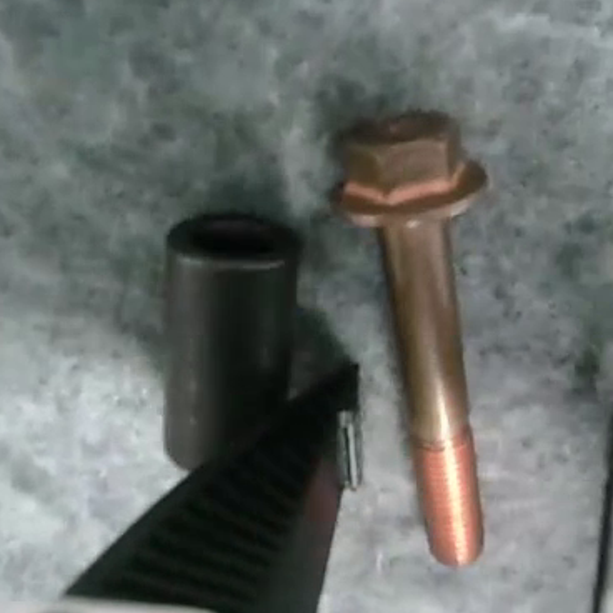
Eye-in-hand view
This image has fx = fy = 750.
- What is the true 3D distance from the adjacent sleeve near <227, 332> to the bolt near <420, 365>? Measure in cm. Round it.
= 3
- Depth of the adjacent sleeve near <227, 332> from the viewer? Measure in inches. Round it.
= 4
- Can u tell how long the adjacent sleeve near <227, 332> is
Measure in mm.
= 33
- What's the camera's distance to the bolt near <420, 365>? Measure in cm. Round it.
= 11
